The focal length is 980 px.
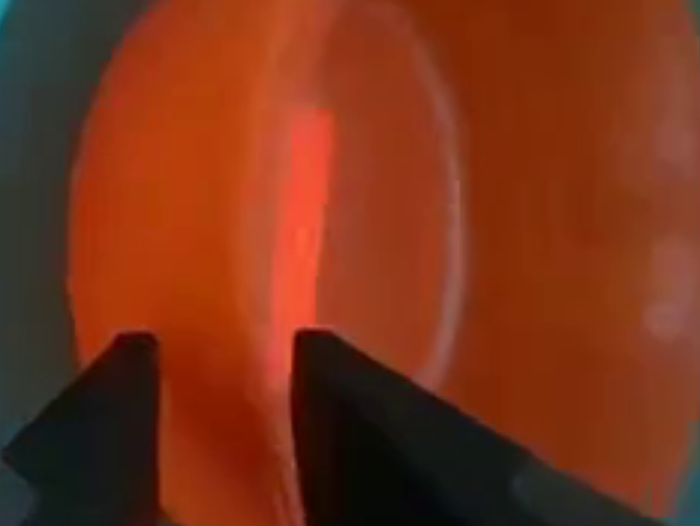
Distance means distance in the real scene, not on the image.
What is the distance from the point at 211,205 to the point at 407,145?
0.215 feet

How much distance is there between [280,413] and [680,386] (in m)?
0.089

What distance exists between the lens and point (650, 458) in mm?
171

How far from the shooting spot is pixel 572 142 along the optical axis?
0.566 feet

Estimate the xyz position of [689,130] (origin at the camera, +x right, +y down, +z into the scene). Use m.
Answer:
(0.052, -0.022, 0.170)

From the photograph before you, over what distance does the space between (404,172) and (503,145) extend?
0.017m

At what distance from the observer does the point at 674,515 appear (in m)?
0.171

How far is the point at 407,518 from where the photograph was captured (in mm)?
77

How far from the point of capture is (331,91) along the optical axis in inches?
6.35

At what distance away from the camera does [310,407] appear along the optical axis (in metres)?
0.096

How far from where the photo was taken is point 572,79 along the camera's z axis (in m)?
0.169

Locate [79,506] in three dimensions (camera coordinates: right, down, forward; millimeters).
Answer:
(-18, 16, 65)

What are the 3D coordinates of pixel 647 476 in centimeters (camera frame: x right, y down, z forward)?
(4.5, 3.3, 17.0)

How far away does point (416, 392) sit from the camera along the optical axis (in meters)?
0.092

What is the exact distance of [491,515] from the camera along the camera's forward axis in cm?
7.0

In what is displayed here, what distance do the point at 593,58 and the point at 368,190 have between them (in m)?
0.041

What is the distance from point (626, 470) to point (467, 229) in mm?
45
